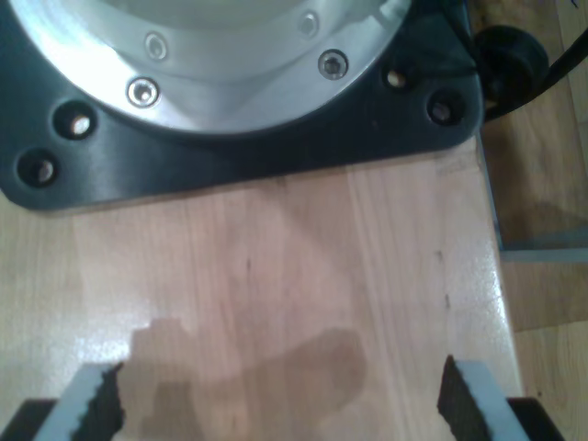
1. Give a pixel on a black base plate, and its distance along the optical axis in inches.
<231, 175>, 6.1 inches
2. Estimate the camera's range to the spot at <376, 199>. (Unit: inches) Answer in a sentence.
It's roughly 6.9 inches from the lens.
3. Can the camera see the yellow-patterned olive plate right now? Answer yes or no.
No.
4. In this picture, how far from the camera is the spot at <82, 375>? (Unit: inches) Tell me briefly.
About 4.6 inches.
